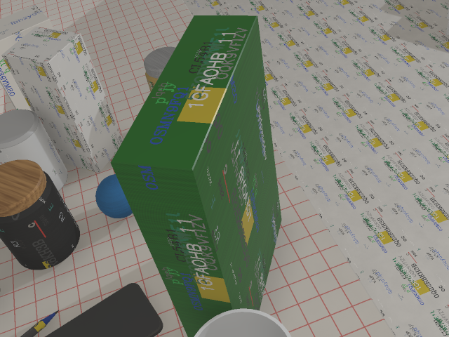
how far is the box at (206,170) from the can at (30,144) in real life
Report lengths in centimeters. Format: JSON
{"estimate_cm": 39}
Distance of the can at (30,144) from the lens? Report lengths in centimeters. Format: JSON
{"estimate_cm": 65}
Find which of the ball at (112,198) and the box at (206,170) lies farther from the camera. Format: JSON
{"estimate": "ball"}
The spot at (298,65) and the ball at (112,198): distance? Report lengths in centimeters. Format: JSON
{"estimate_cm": 175}
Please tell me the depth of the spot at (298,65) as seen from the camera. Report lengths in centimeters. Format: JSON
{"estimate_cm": 224}
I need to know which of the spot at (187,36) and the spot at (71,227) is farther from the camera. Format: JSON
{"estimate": "spot at (71,227)"}
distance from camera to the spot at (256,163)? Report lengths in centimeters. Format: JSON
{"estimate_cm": 47}
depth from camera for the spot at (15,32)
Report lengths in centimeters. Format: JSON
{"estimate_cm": 69}
